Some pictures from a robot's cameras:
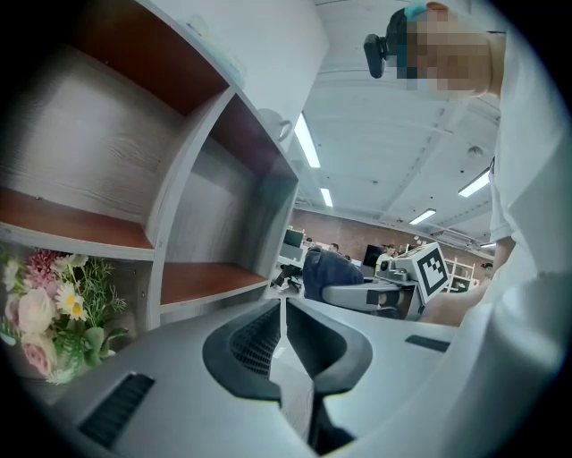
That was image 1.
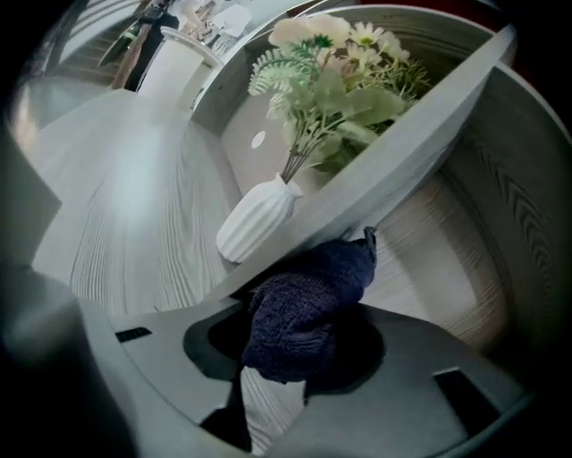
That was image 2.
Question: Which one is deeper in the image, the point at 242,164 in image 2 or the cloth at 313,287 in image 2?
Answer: point at 242,164 in image 2

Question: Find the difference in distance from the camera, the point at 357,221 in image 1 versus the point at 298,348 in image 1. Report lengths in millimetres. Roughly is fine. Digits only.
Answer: 4130

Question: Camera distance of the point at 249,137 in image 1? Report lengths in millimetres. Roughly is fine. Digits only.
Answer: 204

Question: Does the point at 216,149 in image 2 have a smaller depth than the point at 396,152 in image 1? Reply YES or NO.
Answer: YES.

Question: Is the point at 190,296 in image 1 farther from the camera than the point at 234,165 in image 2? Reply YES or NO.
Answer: NO.

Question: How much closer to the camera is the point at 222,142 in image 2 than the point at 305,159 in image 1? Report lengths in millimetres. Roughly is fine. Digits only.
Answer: 2291

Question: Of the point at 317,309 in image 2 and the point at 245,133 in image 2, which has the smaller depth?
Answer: point at 317,309 in image 2

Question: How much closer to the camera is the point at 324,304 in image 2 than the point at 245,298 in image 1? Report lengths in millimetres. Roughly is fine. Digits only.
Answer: 268

